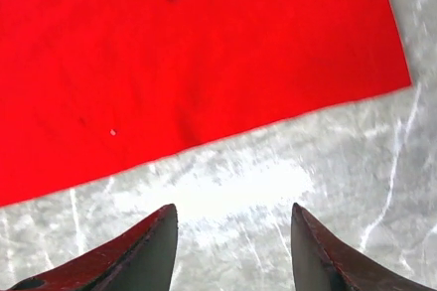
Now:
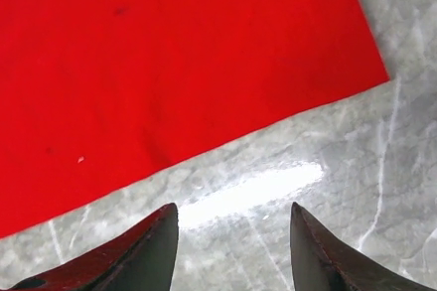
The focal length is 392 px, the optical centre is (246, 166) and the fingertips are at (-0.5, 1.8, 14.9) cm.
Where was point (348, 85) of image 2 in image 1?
[373, 87]
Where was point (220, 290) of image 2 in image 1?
[230, 267]
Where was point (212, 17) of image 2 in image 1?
[256, 13]
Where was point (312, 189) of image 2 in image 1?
[329, 179]
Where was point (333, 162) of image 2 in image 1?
[351, 156]
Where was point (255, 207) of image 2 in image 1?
[274, 191]
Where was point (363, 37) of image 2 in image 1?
[392, 46]
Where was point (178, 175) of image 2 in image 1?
[205, 155]
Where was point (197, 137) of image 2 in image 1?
[227, 121]
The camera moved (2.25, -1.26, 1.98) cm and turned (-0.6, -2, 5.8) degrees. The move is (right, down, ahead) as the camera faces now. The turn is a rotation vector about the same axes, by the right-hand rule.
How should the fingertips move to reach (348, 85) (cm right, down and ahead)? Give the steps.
In image 1: (373, 87)
Lens distortion: small
With the camera's turn undone = (373, 87) rotated by (0.6, 2, -5.8) degrees = (380, 68)
Shift in x = 380 - 348 = 32 px
Pixels from centre = 380 - 246 = 134 px
Depth = (focal length × move right - pixels from centre × move ahead) / shift = (392 × 2.25 - 134 × 1.98) / 32 = (882 - 265.32) / 32 = 616.68 / 32 = 19.3 cm
Right of the camera = (x - centre x) × depth / focal length = (348 - 246) × 19.3 / 392 = 5.0 cm
Down from the camera = (y - centre y) × depth / focal length = (85 - 166) × 19.3 / 392 = -4.0 cm
Offset = (right, down, depth) - fingertips = (5.0, -4.0, 19.3) - (-0.5, 1.8, 14.9) = (5.5, -5.8, 4.4) cm
If I closed now, would that point be between the fingertips? no
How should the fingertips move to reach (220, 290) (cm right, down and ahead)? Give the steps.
In image 1: (230, 267)
Lens distortion: small
With the camera's turn undone = (230, 267) rotated by (0.6, 2, -5.8) degrees = (254, 263)
Shift in x = 254 - 220 = 34 px
Pixels from centre = 254 - 246 = 8 px
Depth = (focal length × move right - pixels from centre × move ahead) / shift = (392 × 2.25 - 8 × 1.98) / 34 = (882 - 15.84) / 34 = 866.16 / 34 = 25.5 cm
Right of the camera = (x - centre x) × depth / focal length = (220 - 246) × 25.5 / 392 = -1.7 cm
Down from the camera = (y - centre y) × depth / focal length = (290 - 166) × 25.5 / 392 = 8.1 cm
Offset = (right, down, depth) - fingertips = (-1.7, 8.1, 25.5) - (-0.5, 1.8, 14.9) = (-1.2, 6.3, 10.6) cm
If I closed now, would that point be between the fingertips? no
